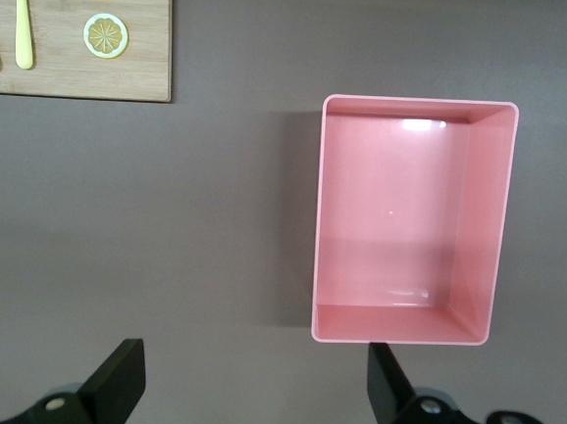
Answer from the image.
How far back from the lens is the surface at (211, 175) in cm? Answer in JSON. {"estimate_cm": 56.3}
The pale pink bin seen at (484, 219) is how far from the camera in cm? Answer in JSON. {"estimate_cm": 52.1}
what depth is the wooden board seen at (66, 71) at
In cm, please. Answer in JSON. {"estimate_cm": 52.8}
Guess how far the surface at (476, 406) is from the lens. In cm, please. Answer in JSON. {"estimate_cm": 63.1}
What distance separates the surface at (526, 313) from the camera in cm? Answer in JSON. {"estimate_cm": 60.3}
